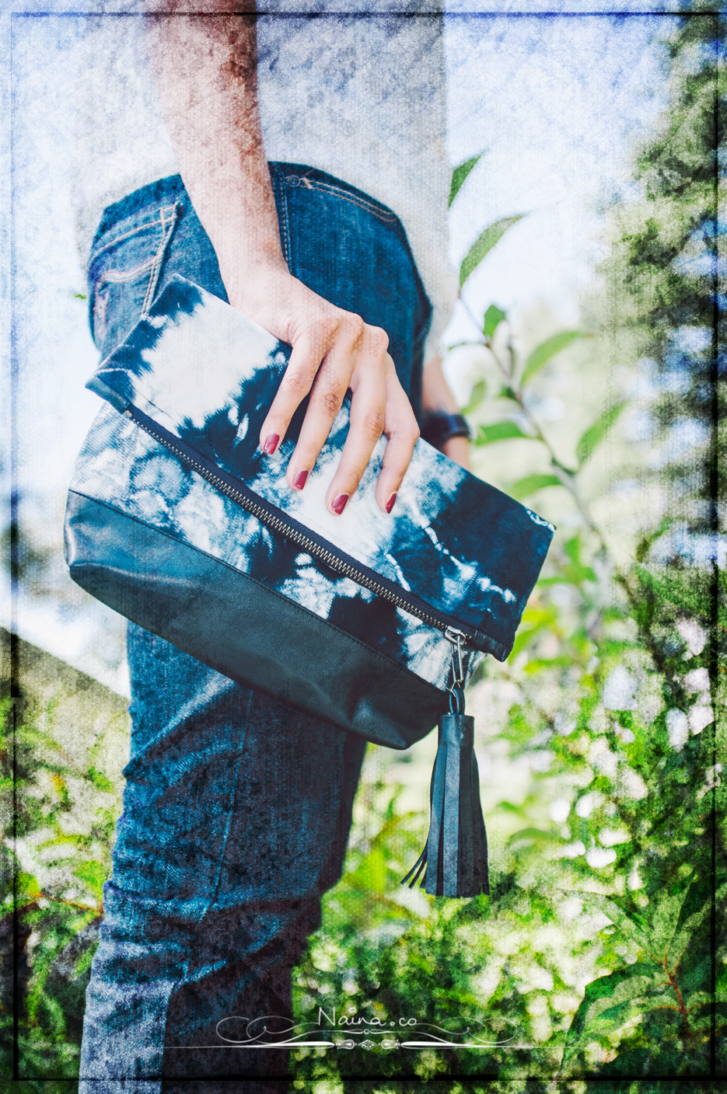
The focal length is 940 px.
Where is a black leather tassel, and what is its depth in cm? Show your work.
Position in the image: (455, 817)
Edges: (452, 895), (459, 705)
Apparent span = √((459 - 452)² + (895 - 705)²) = 190 px
Actual span ≈ 11.9 cm
Depth = focal length × actual span / apparent span = 940 × 11.9 / 190 = 58.9 cm
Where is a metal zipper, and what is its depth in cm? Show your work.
Position in the image: (298, 534)
Edges: (124, 412), (462, 646)
Apparent span = √((462 - 124)² + (646 - 412)²) = 411 px
Actual span ≈ 24.0 cm
Depth = focal length × actual span / apparent span = 940 × 24.0 / 411 = 54.9 cm
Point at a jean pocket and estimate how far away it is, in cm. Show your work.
Position in the image: (127, 273)
Edges: (96, 346), (155, 209)
Apparent span = √((155 - 96)² + (346 - 209)²) = 149 px
Actual span ≈ 9.1 cm
Depth = focal length × actual span / apparent span = 940 × 9.1 / 149 = 57.4 cm
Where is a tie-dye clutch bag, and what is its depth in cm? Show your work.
Position in the image: (283, 544)
Edges: (89, 386), (503, 659)
Apparent span = √((503 - 89)² + (659 - 386)²) = 496 px
Actual span ≈ 28.8 cm
Depth = focal length × actual span / apparent span = 940 × 28.8 / 496 = 54.6 cm
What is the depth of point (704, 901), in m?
0.63
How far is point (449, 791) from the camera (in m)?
0.59
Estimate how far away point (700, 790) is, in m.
0.64
